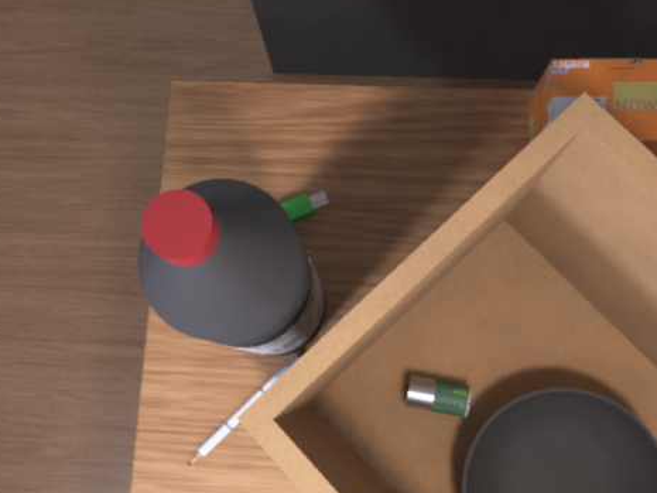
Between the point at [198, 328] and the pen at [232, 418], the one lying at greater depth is the pen at [232, 418].
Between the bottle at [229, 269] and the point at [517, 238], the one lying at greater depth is the point at [517, 238].
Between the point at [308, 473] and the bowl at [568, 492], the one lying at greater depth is the bowl at [568, 492].
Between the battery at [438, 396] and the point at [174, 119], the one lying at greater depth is the point at [174, 119].
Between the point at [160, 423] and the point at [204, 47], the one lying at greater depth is the point at [204, 47].
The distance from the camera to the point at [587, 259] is 50 centimeters.
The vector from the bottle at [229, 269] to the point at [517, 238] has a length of 34 centimeters.
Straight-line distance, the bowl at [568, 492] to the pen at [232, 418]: 28 centimeters.
